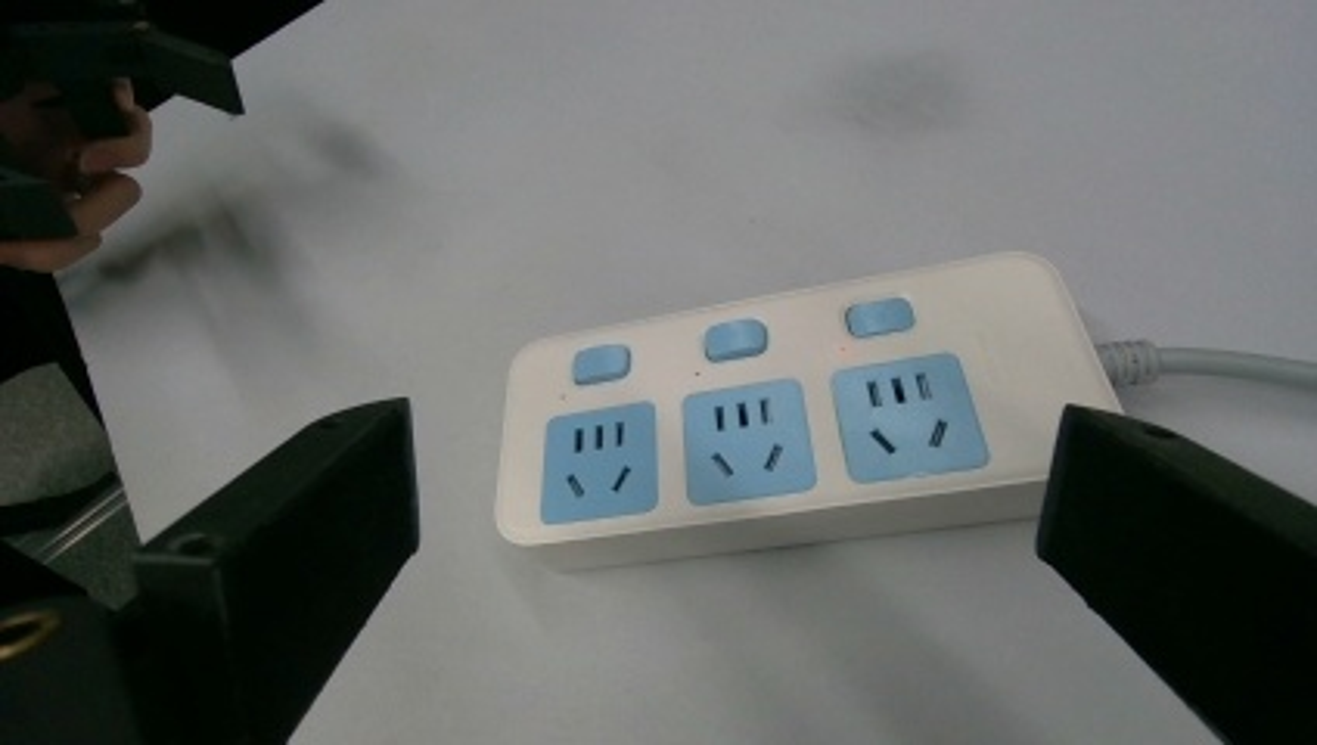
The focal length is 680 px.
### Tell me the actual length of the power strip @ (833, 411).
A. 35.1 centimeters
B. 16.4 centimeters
B

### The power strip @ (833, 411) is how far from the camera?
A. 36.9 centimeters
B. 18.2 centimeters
B

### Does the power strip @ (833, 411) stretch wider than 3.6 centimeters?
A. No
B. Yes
B

